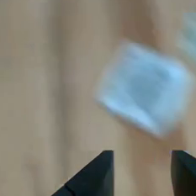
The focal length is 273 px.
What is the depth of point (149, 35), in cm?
22.1
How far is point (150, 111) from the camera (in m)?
0.194
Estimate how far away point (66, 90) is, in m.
0.197
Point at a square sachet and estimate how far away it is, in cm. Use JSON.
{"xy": [146, 88], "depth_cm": 20.0}
